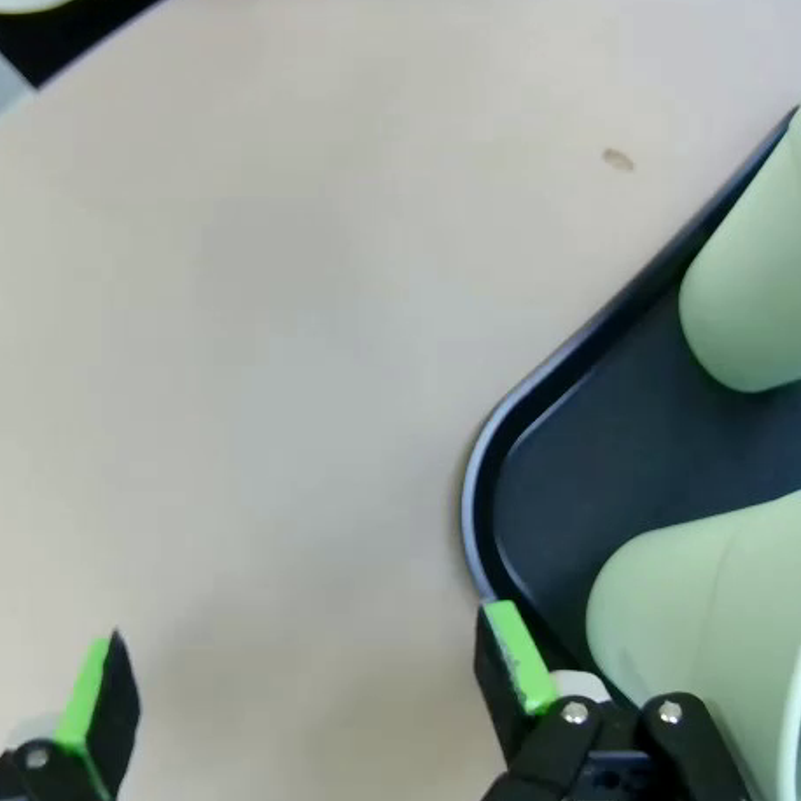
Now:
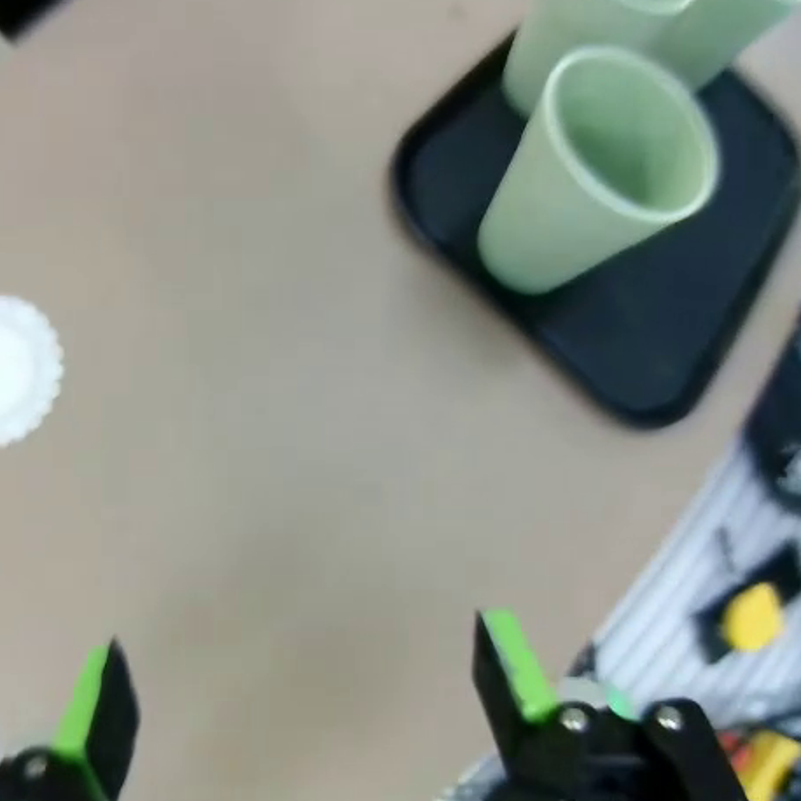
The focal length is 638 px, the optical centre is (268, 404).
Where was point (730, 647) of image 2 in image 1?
out of view
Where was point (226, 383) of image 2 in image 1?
[152, 760]
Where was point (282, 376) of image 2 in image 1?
[230, 771]
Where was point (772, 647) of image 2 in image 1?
out of view
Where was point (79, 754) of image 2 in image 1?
on the gripper
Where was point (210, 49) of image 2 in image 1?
[210, 216]
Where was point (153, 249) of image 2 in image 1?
[77, 544]
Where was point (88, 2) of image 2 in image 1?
[61, 115]
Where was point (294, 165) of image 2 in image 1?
[305, 446]
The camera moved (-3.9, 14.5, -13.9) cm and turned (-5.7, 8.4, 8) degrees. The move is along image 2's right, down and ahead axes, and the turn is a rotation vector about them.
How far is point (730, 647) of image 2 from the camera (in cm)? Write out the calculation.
In image 1: out of view, so can't triangulate
Depth: about 46.6 cm
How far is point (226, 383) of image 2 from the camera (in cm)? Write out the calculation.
In image 1: (152, 760)
Lens distortion: too large to triangulate
Depth: about 38.0 cm
